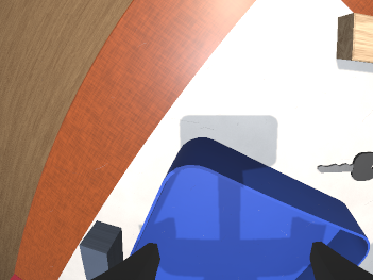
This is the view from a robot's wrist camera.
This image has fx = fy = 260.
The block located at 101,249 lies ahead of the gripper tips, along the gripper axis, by 3.5 centimetres.
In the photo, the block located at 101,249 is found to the left of the gripper.
